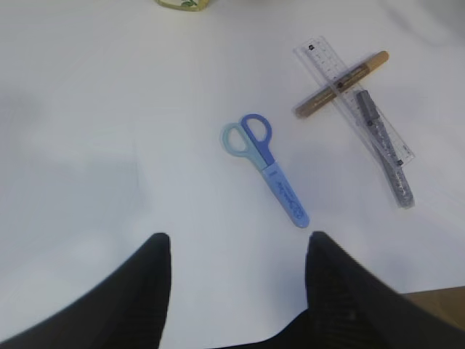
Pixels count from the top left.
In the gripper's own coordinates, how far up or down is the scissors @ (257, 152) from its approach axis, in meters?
down 0.043

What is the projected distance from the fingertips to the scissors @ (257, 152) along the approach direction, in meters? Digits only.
0.228

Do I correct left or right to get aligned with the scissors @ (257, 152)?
right

